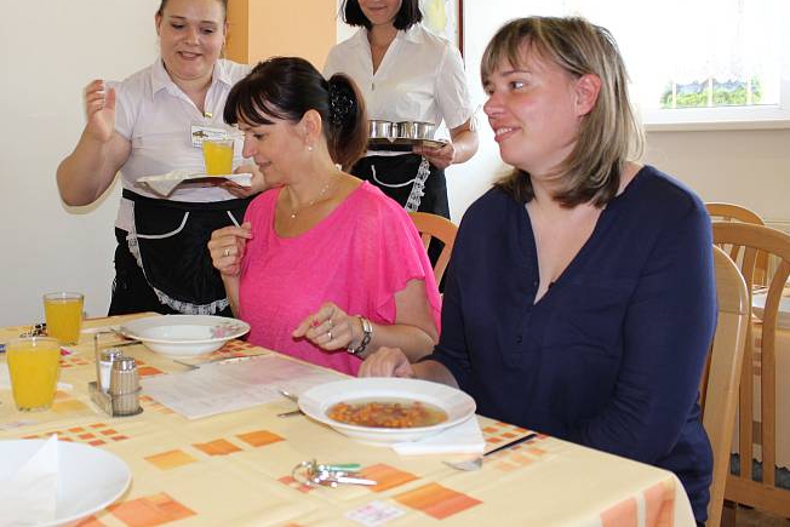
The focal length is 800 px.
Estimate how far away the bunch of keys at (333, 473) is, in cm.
90.4
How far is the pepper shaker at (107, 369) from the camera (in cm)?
123.3
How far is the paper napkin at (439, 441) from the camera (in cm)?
98.6
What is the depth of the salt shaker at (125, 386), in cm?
115.6
